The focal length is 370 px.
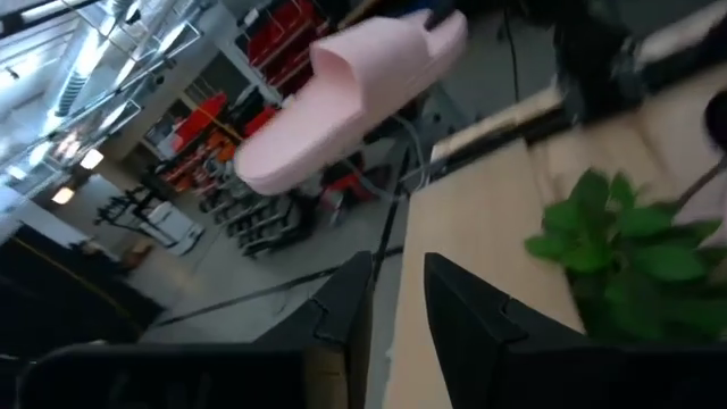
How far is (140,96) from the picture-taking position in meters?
4.782

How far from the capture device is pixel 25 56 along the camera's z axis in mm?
3909

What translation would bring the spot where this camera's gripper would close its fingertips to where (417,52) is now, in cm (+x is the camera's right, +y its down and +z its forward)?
(3.5, -15.6, 21.3)

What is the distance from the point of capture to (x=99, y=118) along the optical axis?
462.1 centimetres

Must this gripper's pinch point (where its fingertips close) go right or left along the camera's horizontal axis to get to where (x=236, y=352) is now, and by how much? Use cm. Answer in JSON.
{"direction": "left", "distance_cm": 2.3}

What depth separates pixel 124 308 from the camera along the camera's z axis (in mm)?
4178

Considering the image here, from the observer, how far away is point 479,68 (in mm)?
3333

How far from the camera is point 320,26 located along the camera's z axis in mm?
5063

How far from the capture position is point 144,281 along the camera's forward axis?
15.930 feet

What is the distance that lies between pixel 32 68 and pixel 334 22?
3556 mm

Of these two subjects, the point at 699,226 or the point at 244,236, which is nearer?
the point at 699,226

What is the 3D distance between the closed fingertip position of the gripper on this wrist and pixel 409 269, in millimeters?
408

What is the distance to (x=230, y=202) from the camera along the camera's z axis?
3356 mm

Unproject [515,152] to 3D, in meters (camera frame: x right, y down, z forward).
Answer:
(0.214, -0.079, 0.525)

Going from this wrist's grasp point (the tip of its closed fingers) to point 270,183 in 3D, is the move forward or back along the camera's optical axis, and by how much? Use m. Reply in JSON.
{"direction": "forward", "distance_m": 0.229}

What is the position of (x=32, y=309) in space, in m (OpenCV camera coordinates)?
(-3.318, 1.009, 3.617)

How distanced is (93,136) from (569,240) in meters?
5.718

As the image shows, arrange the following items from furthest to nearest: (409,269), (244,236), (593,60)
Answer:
(244,236) → (593,60) → (409,269)

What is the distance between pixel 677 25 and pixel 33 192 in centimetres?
588.7

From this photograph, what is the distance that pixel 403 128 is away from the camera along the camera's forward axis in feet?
9.577

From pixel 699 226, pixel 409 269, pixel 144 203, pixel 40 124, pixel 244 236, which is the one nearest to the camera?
pixel 699 226

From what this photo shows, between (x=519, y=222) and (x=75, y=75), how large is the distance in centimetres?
562.1

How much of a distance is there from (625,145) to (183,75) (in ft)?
18.215

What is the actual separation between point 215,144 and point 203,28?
2.909 meters

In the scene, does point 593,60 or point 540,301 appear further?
point 593,60

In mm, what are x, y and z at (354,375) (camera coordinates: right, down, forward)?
(-2, 31, 68)

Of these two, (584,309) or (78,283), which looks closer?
(584,309)
